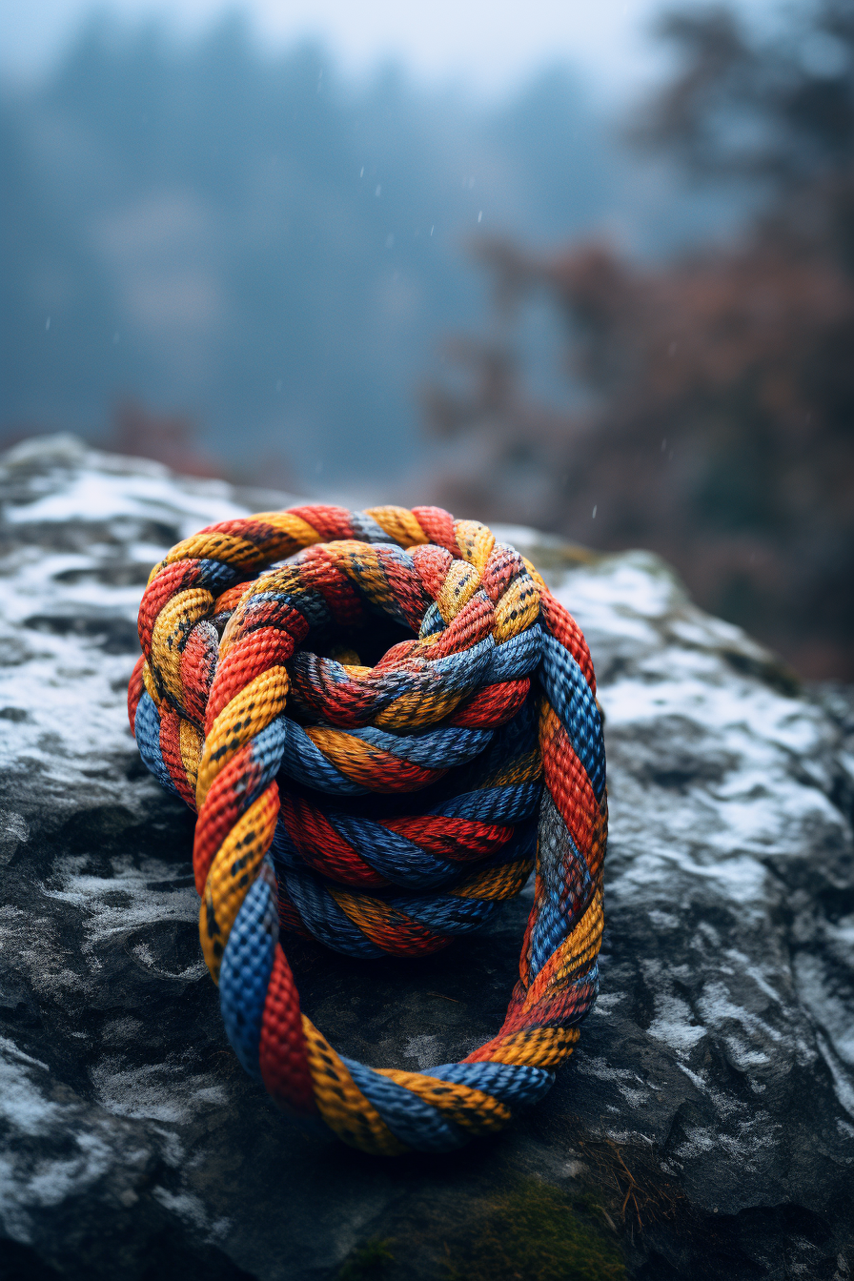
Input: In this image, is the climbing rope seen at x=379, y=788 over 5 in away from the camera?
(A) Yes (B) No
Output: A
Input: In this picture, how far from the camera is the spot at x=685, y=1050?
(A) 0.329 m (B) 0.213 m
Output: A
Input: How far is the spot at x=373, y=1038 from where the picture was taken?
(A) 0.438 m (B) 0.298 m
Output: B
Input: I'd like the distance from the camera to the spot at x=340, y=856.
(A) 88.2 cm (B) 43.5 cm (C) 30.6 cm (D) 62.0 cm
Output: C
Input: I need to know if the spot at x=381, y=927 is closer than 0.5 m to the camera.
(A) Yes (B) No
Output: A
